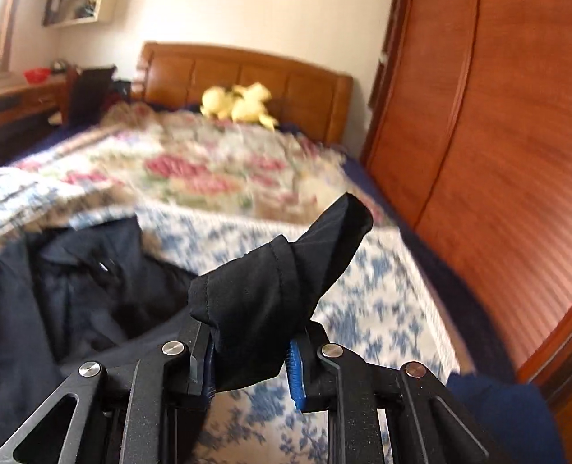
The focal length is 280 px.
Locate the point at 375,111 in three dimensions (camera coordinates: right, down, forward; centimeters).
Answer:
(52.0, -66.3, 139.6)

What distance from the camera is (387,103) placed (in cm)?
133.3

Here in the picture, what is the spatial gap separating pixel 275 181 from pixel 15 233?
0.84m

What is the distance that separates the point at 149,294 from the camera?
393mm

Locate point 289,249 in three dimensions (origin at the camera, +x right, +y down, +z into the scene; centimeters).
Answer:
(0.1, 0.6, 9.6)

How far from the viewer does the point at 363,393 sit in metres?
0.06

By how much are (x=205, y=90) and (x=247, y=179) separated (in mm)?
1008

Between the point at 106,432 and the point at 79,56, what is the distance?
247.4 centimetres

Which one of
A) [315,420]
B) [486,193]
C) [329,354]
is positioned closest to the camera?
[329,354]

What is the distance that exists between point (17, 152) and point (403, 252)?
1.67m

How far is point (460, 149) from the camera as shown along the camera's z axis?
2.407 ft

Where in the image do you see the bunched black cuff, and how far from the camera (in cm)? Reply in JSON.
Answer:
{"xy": [281, 278], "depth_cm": 9.0}

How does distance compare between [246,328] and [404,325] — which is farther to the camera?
[404,325]

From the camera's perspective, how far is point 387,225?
0.77 metres

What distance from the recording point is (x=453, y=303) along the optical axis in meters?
0.51

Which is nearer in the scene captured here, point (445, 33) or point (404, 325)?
point (404, 325)

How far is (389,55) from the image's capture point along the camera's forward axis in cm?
123.2

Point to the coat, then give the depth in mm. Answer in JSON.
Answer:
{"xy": [33, 309], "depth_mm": 261}

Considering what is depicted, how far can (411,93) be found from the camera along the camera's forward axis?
1.09 m
